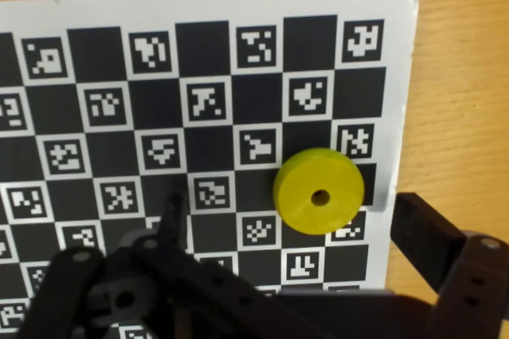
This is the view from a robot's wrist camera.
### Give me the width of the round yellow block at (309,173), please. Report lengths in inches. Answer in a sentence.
The round yellow block at (309,173) measures 1.4 inches across.

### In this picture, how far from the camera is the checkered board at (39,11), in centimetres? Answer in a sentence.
Looking through the camera, the checkered board at (39,11) is about 14.0 centimetres away.

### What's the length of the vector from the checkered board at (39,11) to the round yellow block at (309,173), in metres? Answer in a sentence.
The round yellow block at (309,173) lies at a distance from the checkered board at (39,11) of about 0.118 metres.

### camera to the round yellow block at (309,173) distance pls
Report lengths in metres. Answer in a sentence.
In camera coordinates, the round yellow block at (309,173) has a depth of 0.153 metres.

